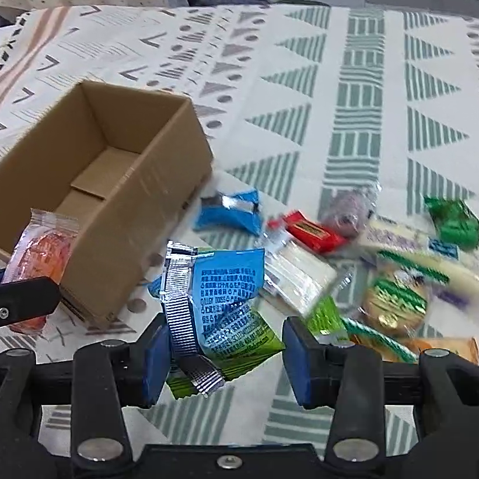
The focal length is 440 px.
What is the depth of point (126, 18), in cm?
71.5
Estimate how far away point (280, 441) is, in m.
0.290
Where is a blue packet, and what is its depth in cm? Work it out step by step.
Position in the image: (238, 210)
Edges: (201, 207), (259, 213)
Apparent span = √((259 - 201)² + (213 - 207)²) = 58 px
Actual span ≈ 5.5 cm
Distance from the camera = focal length · actual span / apparent span = 440 · 5.5 / 58 = 41.7 cm
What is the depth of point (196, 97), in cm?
55.0
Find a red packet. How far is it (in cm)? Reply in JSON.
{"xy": [309, 233], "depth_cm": 36.7}
